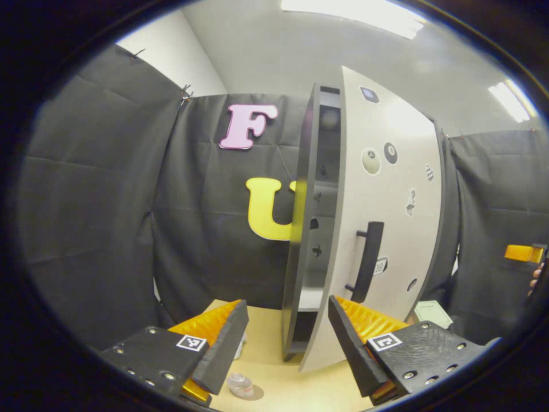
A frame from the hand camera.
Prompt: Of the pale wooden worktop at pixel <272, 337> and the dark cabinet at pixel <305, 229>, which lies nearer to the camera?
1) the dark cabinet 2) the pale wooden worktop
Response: 1

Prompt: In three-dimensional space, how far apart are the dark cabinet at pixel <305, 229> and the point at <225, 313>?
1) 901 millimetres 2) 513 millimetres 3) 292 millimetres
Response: 3

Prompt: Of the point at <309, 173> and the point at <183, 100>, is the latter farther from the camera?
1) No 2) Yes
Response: 2

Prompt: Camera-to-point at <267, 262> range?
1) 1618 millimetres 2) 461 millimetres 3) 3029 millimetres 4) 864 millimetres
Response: 4

